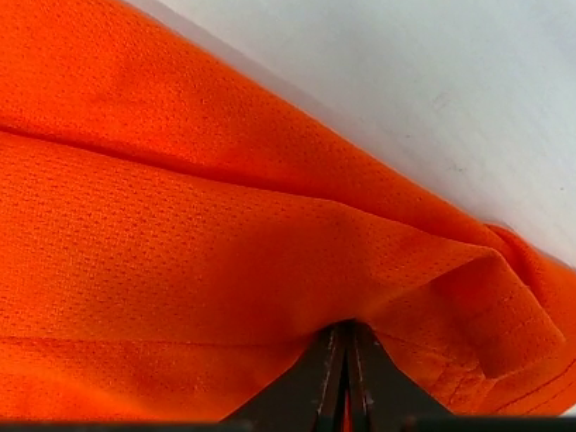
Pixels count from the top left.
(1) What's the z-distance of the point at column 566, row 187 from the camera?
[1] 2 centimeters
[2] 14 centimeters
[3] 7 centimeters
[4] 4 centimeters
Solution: [2]
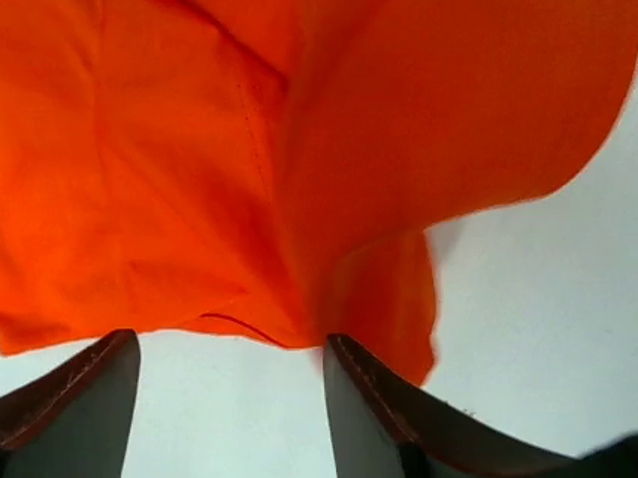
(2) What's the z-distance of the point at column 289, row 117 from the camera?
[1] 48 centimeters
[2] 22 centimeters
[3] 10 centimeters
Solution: [2]
